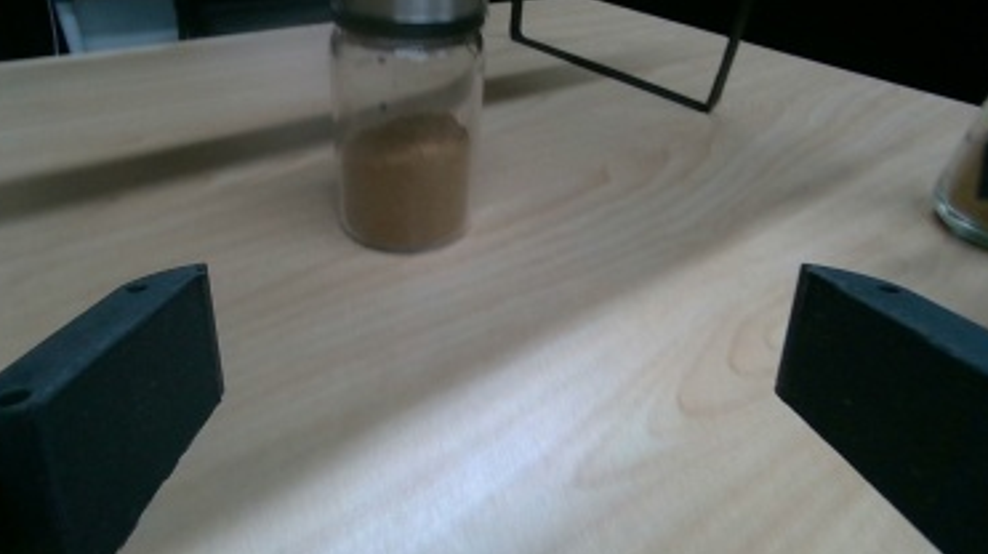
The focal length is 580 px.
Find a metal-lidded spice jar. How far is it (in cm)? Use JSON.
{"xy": [408, 97], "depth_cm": 16.8}
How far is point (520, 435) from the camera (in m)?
0.129
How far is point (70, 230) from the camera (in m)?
0.191
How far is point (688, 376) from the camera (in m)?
0.147
